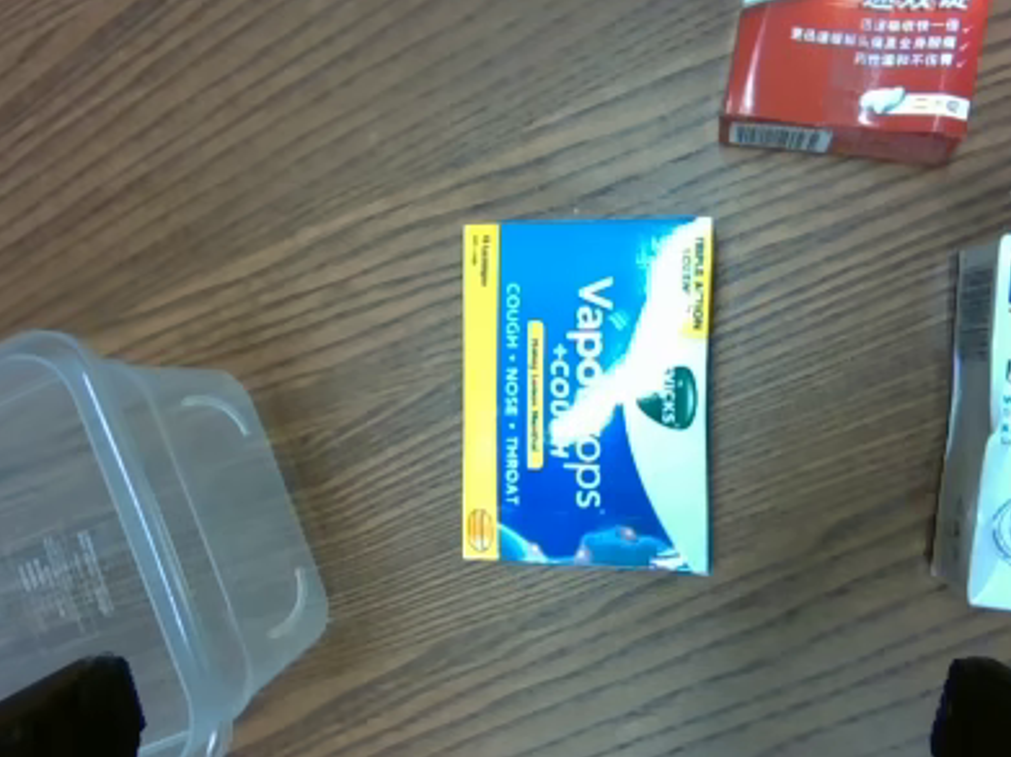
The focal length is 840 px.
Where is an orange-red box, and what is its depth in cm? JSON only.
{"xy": [862, 21], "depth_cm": 24.6}
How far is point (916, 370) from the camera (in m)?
0.273
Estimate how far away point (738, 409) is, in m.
0.286
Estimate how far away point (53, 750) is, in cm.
7.9
